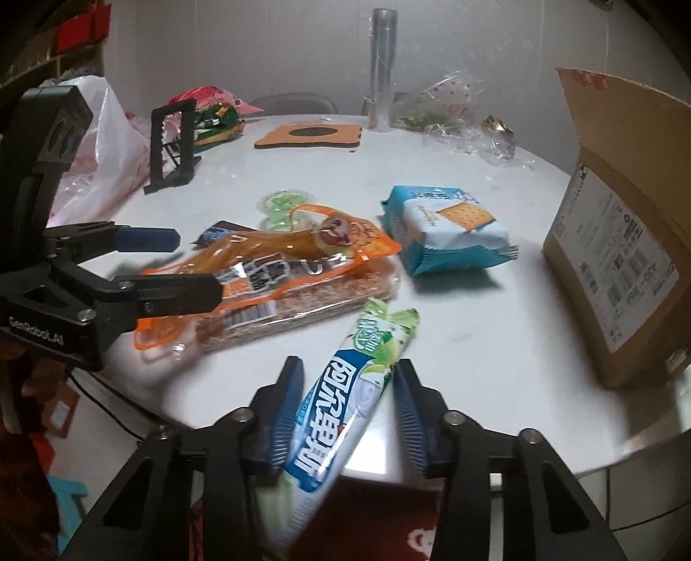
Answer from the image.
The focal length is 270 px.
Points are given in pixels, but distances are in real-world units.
range the spot at (386, 130) to the spot at (372, 443) = 23.3 inches
Euclidean the spot at (457, 439)–the spot at (386, 204) = 7.4 inches
the spot at (457, 439) distance from viewpoint = 2.6 inches
the spot at (423, 432) to the spot at (478, 301) dist = 4.7 inches
